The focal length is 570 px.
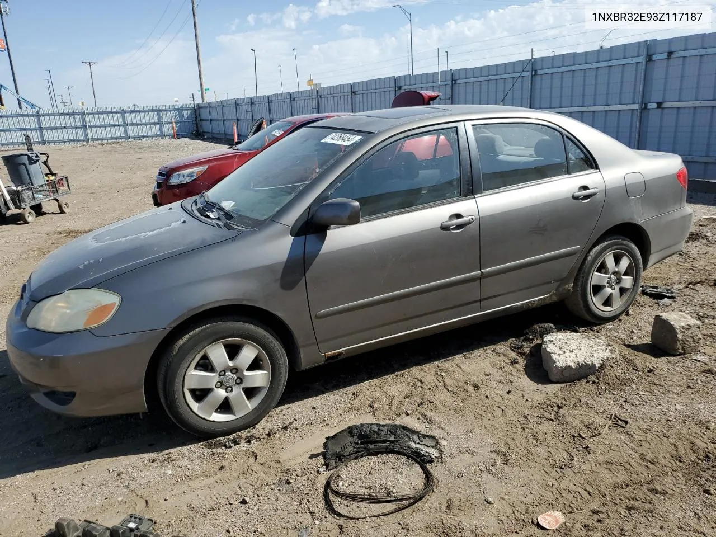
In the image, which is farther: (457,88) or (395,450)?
(457,88)

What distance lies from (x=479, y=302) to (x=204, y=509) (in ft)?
7.08

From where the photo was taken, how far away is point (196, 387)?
124 inches

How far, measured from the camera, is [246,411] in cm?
332

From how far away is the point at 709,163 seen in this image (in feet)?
34.3

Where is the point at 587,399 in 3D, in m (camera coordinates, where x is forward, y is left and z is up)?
(3.52, -1.42, -0.81)

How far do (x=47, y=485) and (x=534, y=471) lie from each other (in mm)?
2546

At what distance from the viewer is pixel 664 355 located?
401cm

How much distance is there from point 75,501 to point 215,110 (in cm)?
3640

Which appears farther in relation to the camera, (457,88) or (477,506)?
(457,88)

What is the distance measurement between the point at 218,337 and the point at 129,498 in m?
0.91

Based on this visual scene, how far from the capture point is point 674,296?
5039mm

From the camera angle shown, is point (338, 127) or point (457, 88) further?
point (457, 88)

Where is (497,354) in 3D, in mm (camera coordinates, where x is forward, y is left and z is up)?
(4172, -1021, -635)

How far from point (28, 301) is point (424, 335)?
2.40 metres

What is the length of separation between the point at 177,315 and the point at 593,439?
2.36 m

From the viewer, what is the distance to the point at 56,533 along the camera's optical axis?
255 cm

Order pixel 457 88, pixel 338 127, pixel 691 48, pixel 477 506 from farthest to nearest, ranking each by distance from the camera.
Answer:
pixel 457 88 > pixel 691 48 > pixel 338 127 > pixel 477 506

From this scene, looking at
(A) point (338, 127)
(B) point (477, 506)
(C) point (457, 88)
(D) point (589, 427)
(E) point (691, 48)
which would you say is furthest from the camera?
(C) point (457, 88)

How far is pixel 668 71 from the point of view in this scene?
11.0 m

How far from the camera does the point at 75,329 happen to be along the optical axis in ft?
9.77

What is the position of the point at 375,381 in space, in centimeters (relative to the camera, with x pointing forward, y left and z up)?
(389, -12, -77)

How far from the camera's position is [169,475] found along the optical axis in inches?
119
